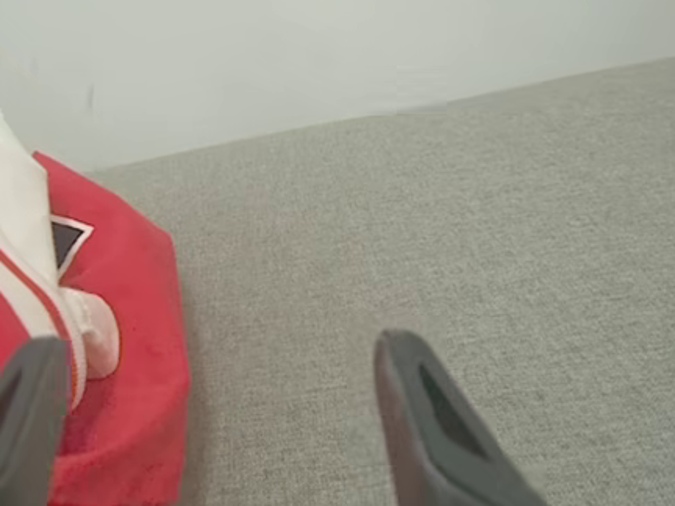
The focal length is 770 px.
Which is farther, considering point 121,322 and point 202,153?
point 202,153

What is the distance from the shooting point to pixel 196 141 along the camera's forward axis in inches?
24.63

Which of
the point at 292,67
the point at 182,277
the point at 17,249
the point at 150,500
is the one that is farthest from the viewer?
the point at 292,67

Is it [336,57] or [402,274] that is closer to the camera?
[402,274]

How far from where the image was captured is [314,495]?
201 mm

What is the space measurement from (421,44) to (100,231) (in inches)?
16.49

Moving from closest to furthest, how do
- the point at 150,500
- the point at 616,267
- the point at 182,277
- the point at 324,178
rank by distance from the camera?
the point at 150,500 < the point at 616,267 < the point at 182,277 < the point at 324,178

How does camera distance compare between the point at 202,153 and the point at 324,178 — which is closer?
the point at 324,178

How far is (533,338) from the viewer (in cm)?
24.6

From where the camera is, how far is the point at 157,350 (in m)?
0.206

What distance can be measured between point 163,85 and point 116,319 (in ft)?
1.393

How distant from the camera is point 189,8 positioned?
585mm

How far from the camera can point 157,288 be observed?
23.1 cm

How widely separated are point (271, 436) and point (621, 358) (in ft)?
0.347

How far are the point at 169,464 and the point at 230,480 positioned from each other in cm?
3.1

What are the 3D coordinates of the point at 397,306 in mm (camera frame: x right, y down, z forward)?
(21, 19, 267)

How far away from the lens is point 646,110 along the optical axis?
39.7 centimetres

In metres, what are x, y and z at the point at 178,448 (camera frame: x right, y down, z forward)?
(-0.039, 0.049, 0.187)

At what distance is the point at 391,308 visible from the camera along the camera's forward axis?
26.7 cm

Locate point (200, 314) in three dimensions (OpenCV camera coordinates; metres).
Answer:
(-0.050, 0.023, 0.279)

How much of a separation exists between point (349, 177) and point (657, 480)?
0.694ft

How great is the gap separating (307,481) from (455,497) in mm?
131

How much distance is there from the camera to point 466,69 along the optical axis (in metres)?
0.627
